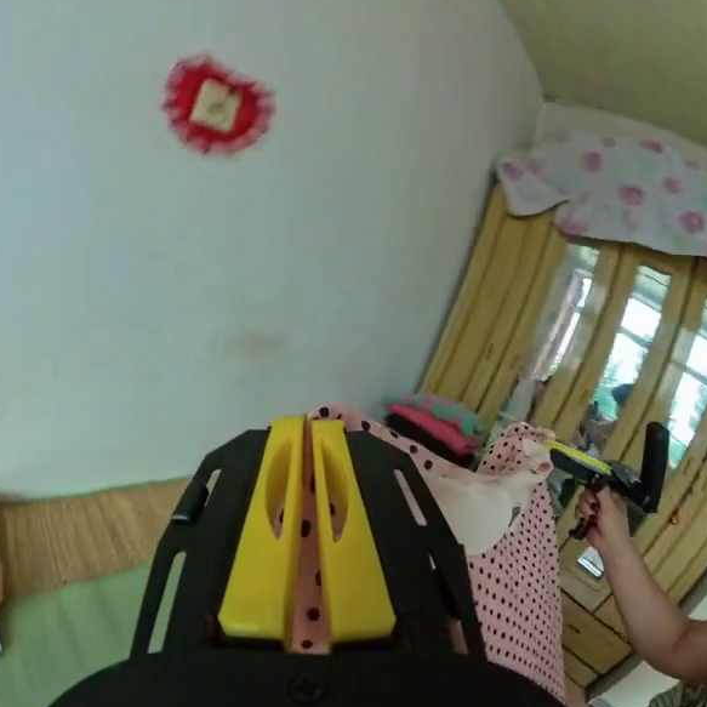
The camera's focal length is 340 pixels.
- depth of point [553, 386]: 2.22 m.
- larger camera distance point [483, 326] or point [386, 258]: Point [483, 326].
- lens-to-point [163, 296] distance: 1.14 m.
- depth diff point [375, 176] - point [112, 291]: 0.65 m.
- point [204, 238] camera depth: 1.18 m.
